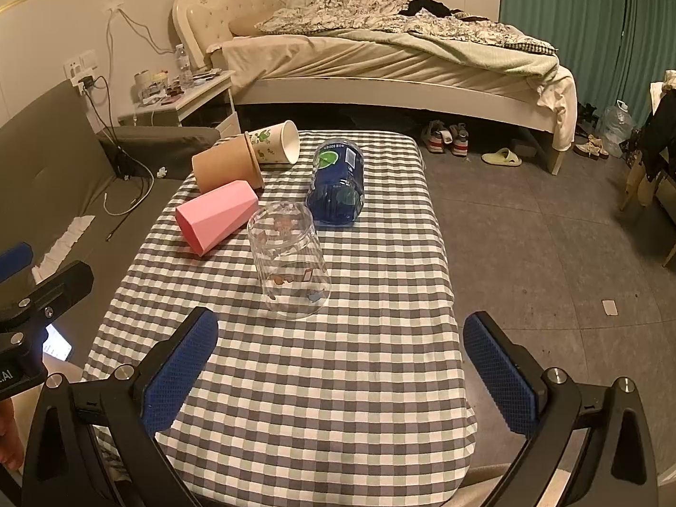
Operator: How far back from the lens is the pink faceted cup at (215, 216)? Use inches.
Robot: 12.3 inches
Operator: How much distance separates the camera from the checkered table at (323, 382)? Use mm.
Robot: 225 millimetres
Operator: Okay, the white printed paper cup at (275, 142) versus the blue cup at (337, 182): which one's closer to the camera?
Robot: The blue cup
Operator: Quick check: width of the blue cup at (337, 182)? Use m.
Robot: 0.063 metres
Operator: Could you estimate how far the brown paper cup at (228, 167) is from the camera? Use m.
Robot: 0.360 metres
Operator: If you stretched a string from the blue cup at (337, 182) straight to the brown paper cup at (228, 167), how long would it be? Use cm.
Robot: 14.9 centimetres
